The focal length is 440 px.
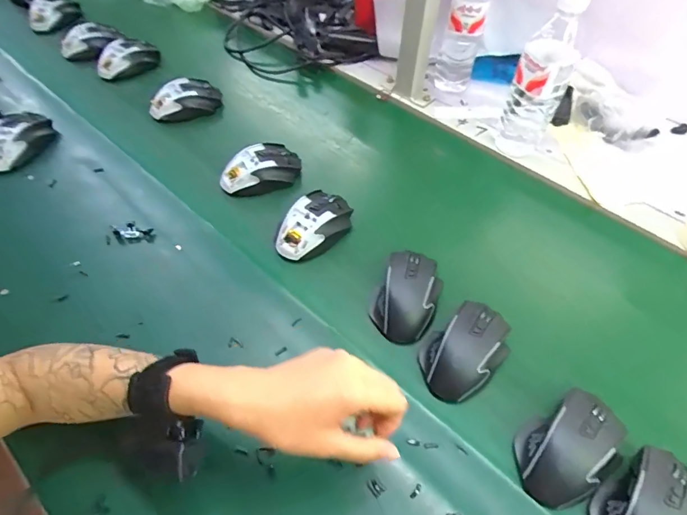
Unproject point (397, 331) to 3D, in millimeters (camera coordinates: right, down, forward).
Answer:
(60, 82, 483)

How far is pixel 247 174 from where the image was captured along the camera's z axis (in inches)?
23.94

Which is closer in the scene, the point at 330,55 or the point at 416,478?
the point at 416,478

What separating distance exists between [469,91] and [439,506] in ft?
2.224

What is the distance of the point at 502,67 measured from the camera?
863mm

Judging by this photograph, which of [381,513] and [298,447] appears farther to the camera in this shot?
[381,513]

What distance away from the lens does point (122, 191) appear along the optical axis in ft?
2.014

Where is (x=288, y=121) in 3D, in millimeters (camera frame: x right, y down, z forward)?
(-91, -224, 719)

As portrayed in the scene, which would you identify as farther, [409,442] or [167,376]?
[409,442]

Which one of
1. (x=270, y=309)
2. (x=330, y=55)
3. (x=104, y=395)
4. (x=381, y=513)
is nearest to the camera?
(x=104, y=395)

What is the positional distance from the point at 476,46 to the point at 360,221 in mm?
352

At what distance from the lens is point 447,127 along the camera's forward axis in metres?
0.722

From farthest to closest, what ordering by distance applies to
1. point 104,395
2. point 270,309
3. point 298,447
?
point 270,309 > point 104,395 > point 298,447

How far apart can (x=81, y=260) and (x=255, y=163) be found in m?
0.251

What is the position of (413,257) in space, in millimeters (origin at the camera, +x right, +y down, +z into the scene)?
(84, 0, 521)

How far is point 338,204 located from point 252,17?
0.561 metres

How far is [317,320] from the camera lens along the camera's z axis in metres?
0.525

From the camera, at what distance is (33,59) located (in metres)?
0.883

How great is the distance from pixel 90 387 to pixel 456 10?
69.7 centimetres

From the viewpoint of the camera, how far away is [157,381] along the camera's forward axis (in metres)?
0.333

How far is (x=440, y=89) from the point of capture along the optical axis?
0.797m

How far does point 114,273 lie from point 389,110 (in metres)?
0.516

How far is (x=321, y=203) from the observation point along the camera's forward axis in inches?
22.40
